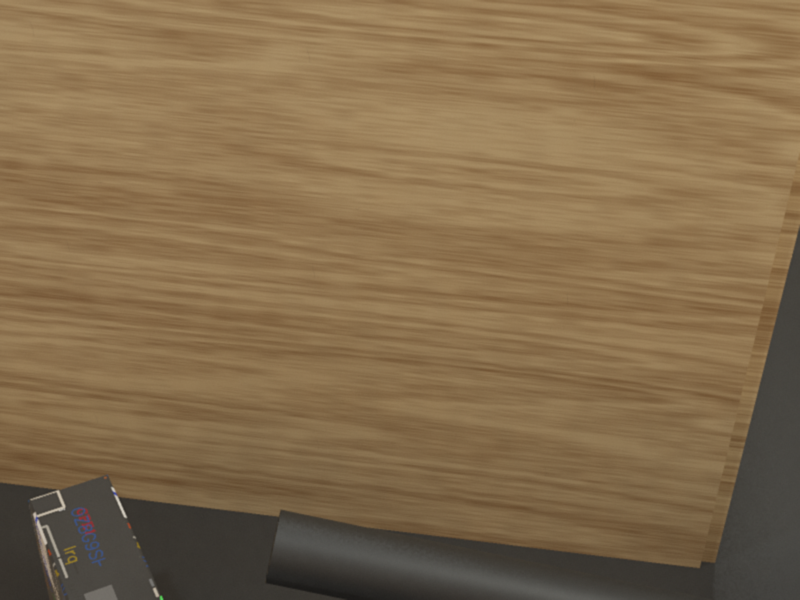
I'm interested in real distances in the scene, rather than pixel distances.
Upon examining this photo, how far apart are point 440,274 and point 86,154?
0.122 m

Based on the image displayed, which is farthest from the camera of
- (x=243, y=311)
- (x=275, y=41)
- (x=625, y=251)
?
(x=243, y=311)

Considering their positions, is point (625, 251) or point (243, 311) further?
point (243, 311)

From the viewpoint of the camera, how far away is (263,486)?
585 mm

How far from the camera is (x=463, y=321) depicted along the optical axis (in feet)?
1.685

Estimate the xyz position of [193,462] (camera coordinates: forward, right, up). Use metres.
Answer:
(0.582, -0.080, -0.063)

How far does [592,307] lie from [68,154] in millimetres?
179

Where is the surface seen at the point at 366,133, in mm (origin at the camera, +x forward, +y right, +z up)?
(468, -10, 52)

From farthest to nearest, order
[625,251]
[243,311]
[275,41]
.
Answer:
[243,311], [625,251], [275,41]

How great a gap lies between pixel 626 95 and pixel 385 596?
162mm

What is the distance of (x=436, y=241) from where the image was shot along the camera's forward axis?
0.492m

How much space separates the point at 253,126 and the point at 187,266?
0.217 ft

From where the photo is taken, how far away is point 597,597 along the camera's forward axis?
0.436 m

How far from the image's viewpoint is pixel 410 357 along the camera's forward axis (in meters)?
0.528

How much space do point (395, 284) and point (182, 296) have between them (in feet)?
0.250

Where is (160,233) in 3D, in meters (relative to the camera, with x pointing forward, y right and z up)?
(0.507, -0.080, 0.022)

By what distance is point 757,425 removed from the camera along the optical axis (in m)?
0.638

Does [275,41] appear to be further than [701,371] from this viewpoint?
No

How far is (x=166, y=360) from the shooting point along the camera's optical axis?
1.793 feet

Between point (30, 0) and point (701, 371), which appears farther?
point (701, 371)

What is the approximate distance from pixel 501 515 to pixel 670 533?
0.210 ft

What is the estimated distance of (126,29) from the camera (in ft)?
1.492

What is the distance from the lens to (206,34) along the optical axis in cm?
45.2
